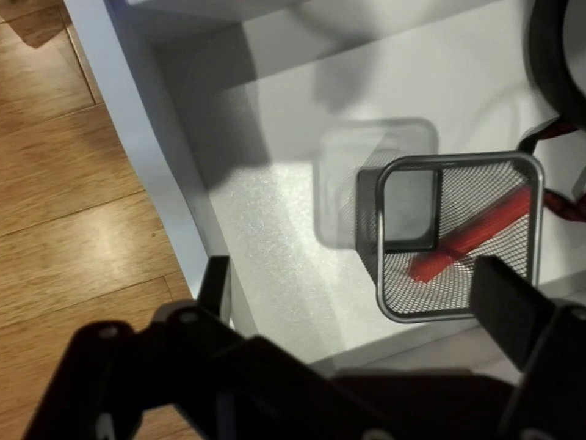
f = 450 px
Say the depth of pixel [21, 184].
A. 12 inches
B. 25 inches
B
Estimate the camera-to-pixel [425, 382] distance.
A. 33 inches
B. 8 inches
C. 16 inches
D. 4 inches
D
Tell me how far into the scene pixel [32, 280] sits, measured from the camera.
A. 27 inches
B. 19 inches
A
